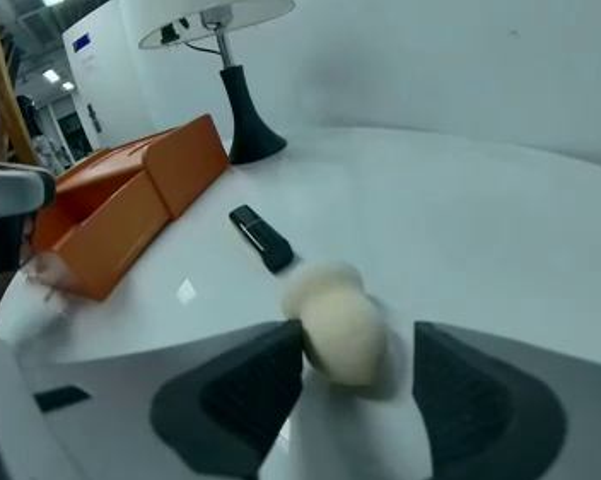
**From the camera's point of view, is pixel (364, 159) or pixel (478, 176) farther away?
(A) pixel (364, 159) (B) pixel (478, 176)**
A

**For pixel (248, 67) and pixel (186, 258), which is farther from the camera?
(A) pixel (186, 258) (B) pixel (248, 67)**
B

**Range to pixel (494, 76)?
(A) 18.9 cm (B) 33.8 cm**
A

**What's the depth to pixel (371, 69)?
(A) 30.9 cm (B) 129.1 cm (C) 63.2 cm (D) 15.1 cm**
A

